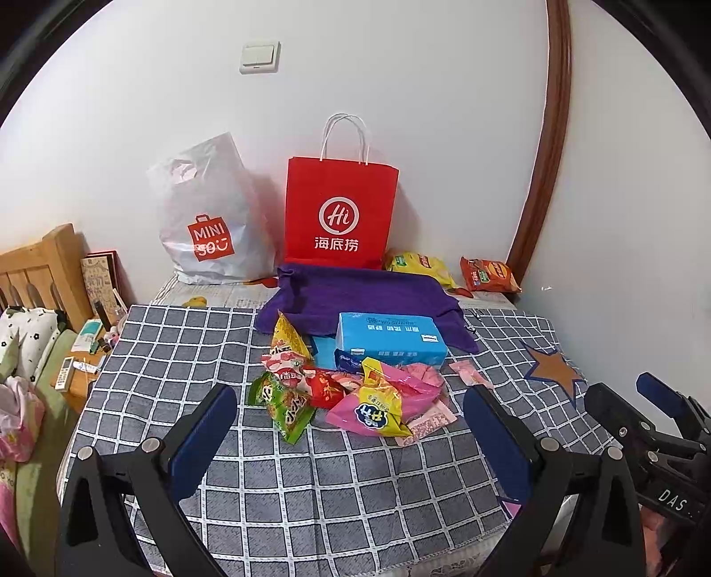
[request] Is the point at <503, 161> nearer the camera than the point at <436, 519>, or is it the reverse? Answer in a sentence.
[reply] Comparing the point at <503, 161> and the point at <436, 519>, the smaller distance from the camera belongs to the point at <436, 519>.
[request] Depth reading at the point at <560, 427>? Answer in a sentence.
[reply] In camera coordinates, the point at <560, 427> has a depth of 12.4 inches.
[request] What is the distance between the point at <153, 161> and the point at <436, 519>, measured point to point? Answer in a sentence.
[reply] The distance of the point at <153, 161> from the point at <436, 519> is about 34.9 inches.
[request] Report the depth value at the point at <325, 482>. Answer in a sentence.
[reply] From where the picture was taken, the point at <325, 482> is about 9.8 inches away.
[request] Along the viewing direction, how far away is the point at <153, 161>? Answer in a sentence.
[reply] Along the camera's viewing axis, the point at <153, 161> is 19.2 inches out.
